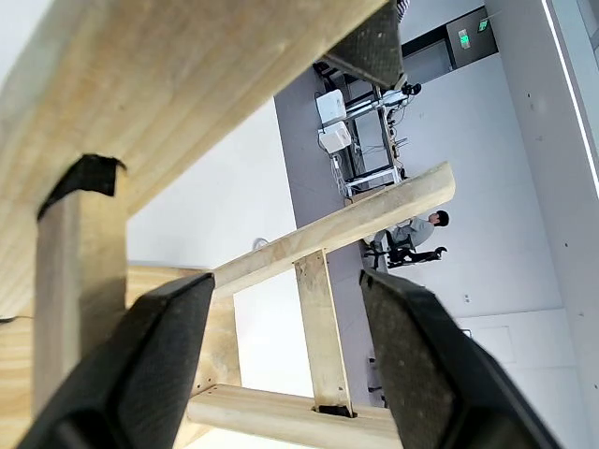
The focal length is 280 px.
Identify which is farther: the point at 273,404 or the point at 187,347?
the point at 273,404

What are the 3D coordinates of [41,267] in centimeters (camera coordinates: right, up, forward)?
(-6.8, -0.6, 7.6)

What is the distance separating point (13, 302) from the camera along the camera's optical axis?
13.8 centimetres

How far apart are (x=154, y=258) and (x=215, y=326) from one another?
89 mm

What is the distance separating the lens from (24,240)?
0.10 meters

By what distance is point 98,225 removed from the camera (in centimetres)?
7.3

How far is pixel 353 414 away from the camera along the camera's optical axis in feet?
0.57

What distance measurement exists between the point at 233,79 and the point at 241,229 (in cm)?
27.6

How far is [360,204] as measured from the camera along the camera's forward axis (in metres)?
0.17

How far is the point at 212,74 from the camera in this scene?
65 mm

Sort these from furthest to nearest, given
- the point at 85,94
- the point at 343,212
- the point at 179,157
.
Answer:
the point at 343,212
the point at 179,157
the point at 85,94

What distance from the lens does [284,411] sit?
0.19 metres

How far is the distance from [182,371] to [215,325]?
0.21 m

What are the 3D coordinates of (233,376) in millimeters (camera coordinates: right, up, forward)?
(-63, -130, 284)

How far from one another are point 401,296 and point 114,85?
83mm

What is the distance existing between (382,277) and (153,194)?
0.264 ft

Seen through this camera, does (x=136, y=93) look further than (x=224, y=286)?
No

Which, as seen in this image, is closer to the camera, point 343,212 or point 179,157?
point 179,157

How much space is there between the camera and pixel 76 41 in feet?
0.17

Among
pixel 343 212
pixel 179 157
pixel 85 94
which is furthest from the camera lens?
pixel 343 212

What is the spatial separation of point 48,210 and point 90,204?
0.048 ft

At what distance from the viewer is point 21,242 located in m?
0.10

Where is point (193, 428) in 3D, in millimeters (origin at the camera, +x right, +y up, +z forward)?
(-86, -153, 239)
